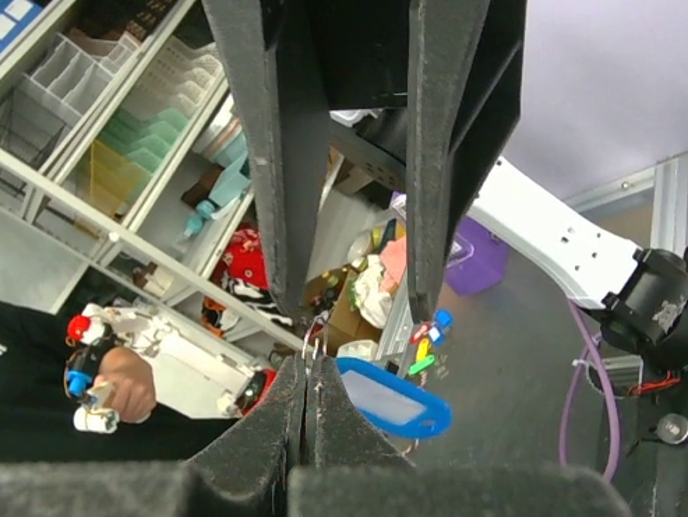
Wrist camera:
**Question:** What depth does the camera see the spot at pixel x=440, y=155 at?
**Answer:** 12.5 cm.

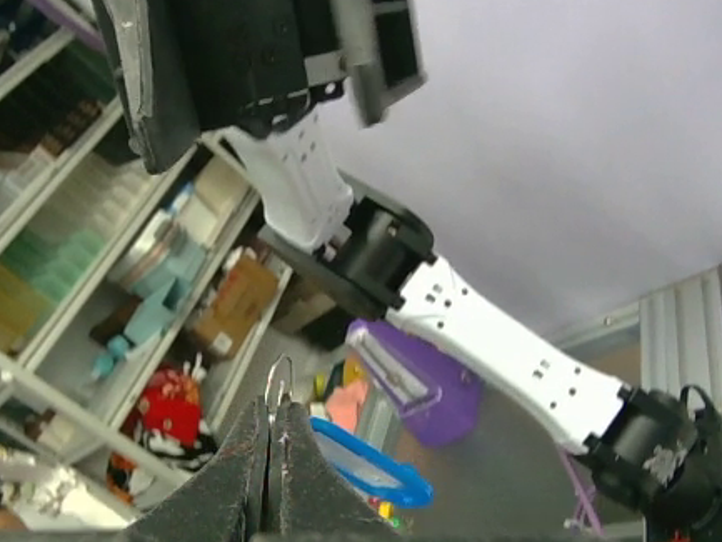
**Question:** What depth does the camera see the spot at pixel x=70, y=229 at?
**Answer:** 227.8 cm.

